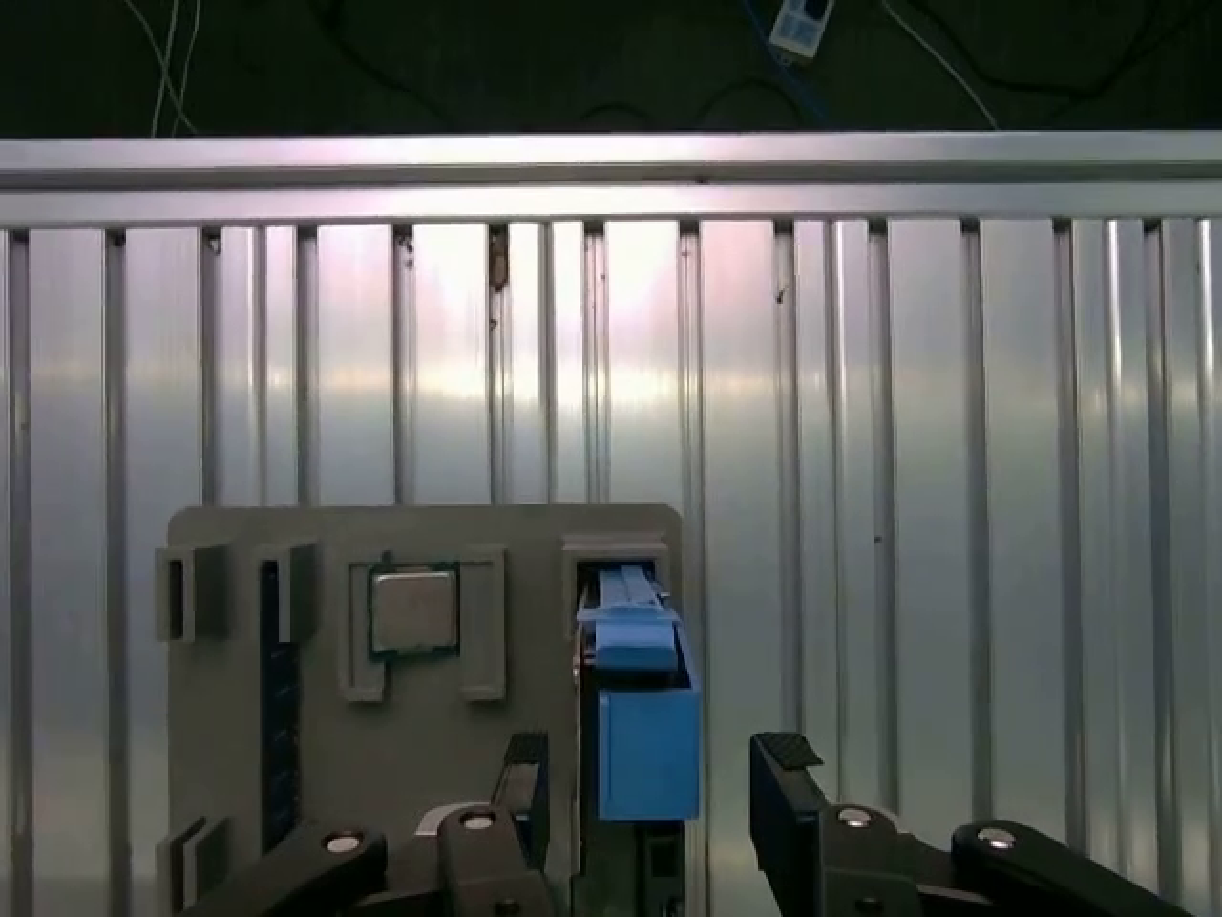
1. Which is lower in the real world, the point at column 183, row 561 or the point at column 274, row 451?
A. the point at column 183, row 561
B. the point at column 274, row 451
B
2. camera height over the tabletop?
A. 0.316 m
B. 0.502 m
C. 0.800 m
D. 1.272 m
A
